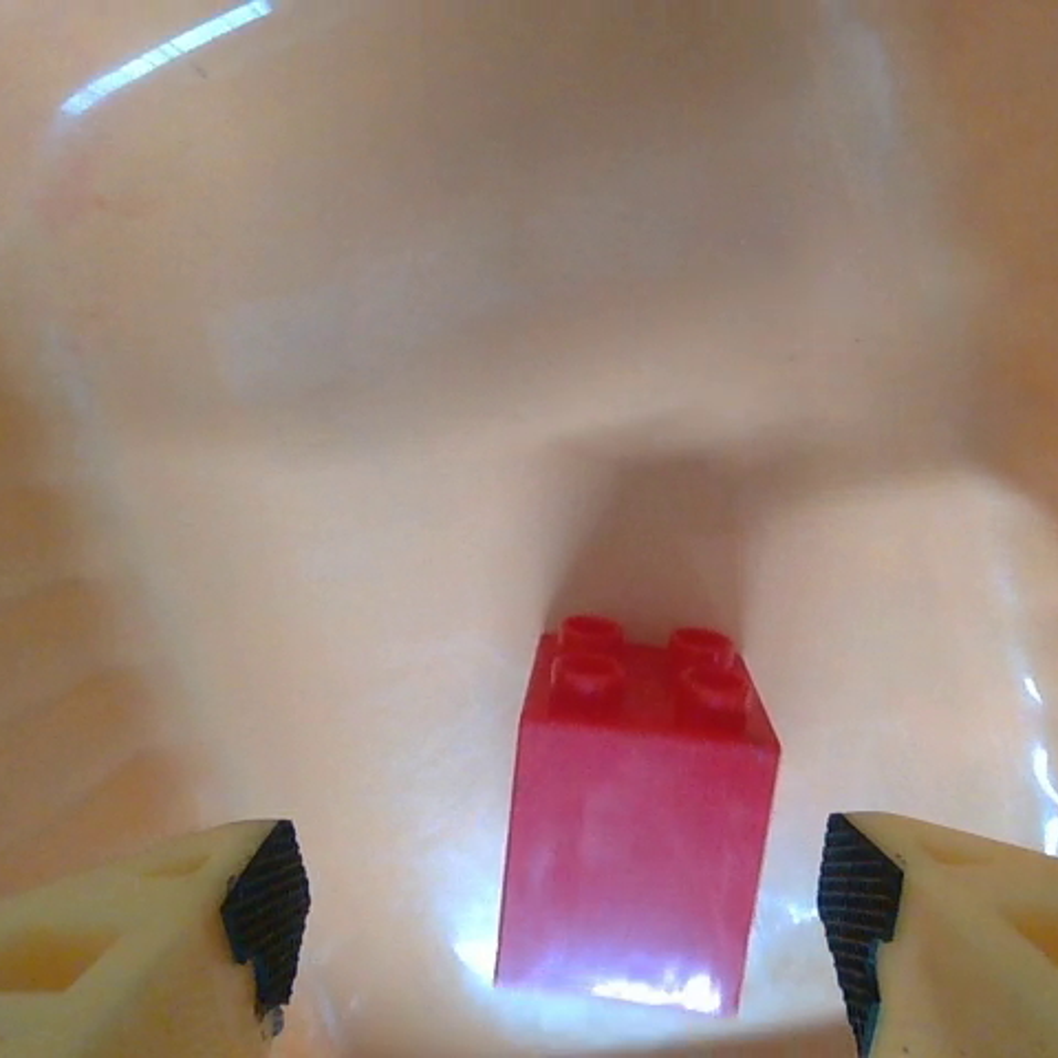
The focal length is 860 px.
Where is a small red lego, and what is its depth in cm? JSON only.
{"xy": [646, 743], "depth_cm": 10.3}
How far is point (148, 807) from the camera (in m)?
0.141
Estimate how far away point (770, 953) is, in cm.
14.3
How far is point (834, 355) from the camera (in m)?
0.121
